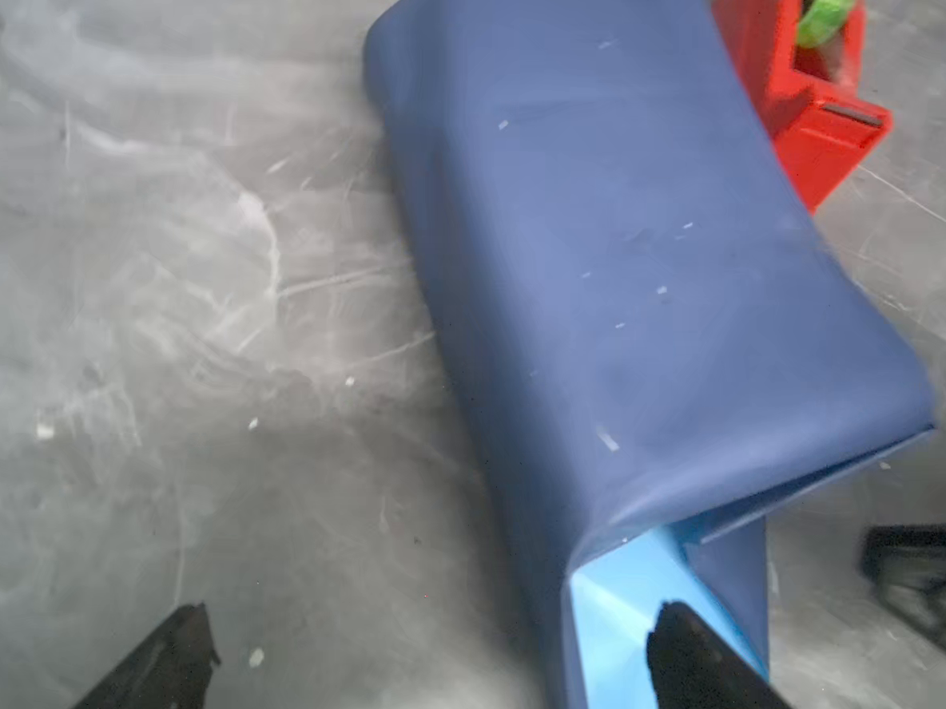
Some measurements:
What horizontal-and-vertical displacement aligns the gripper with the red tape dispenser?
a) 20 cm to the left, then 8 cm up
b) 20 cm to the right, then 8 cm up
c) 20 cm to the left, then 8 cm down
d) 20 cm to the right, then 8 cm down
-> b
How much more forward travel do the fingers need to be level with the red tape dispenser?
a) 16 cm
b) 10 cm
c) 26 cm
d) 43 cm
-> c
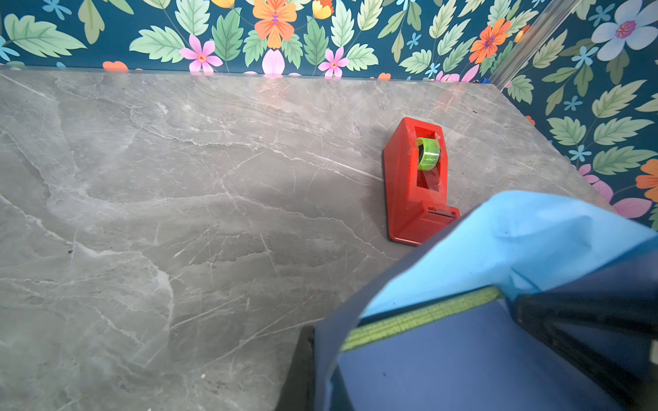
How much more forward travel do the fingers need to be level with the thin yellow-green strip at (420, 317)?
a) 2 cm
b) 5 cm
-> a
